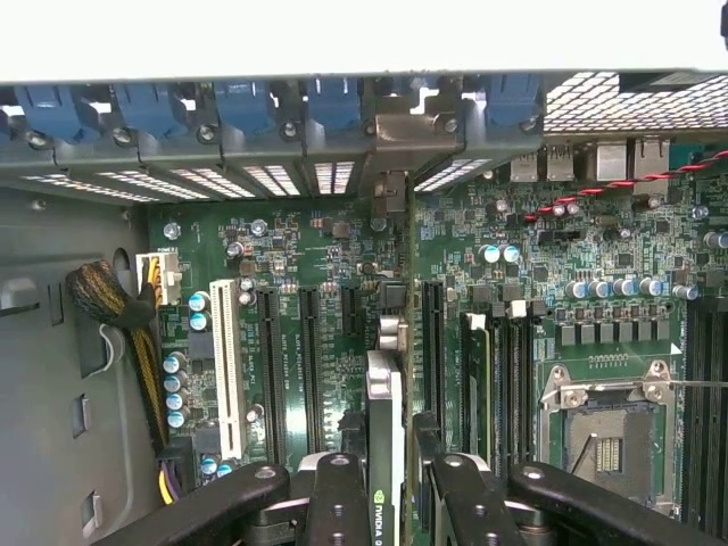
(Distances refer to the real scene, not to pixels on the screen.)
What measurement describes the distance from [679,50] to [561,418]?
20.6 cm

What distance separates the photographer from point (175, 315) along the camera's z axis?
22.2cm

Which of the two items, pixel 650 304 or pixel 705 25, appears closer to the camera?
pixel 705 25

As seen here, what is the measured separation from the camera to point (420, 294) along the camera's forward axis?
0.228 m

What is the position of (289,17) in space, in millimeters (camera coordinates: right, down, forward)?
(-12, -42, 71)

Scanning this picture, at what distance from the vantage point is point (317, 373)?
229 mm

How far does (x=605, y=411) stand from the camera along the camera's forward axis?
240 mm

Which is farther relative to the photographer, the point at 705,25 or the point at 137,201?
the point at 137,201

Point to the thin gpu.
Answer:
(386, 437)

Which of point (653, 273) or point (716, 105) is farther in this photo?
point (653, 273)

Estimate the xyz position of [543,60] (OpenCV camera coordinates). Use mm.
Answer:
(30, -37, 74)

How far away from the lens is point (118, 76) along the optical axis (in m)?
0.070

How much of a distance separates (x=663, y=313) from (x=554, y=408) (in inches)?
3.09

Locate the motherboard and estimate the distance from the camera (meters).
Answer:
[308, 243], 0.225 meters

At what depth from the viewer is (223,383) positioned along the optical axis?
0.214 m

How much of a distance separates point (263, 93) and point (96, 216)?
0.120 meters

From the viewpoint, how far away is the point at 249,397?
227mm

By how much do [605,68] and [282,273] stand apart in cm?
17.3

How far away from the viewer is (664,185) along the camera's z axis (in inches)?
8.06
